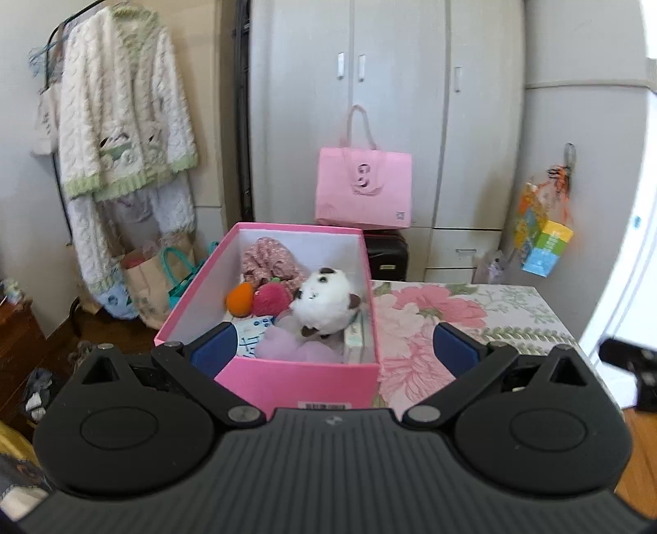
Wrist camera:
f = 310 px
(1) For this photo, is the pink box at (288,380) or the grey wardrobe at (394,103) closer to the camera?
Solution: The pink box
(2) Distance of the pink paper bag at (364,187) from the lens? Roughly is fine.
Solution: 98 cm
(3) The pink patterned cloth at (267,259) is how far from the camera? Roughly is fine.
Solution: 47 cm
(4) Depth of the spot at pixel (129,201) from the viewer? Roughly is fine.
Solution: 113 cm
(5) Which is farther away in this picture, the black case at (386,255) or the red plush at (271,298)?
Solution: The black case
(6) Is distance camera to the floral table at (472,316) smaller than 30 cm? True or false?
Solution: False
